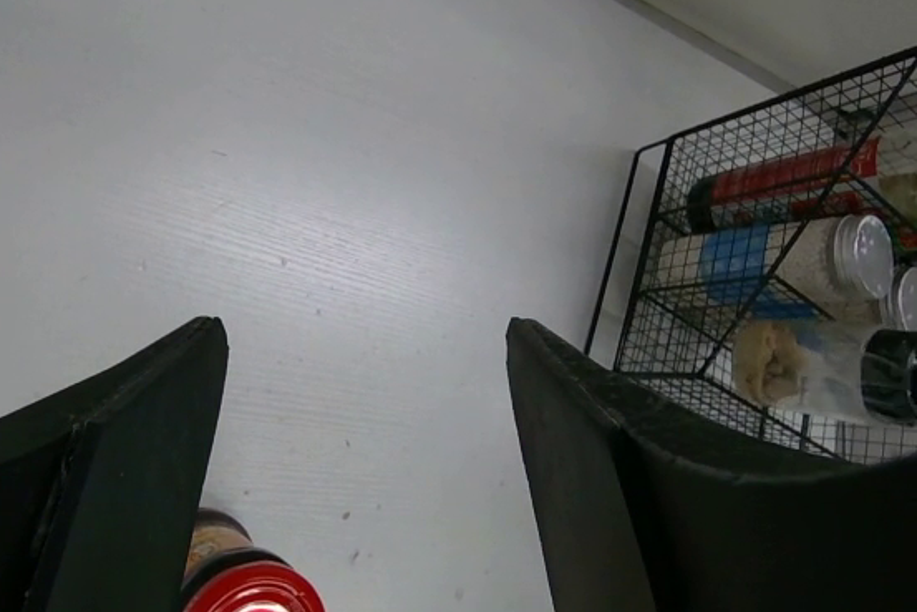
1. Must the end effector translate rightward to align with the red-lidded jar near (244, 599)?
No
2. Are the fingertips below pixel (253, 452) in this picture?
No
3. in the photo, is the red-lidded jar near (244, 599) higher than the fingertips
No
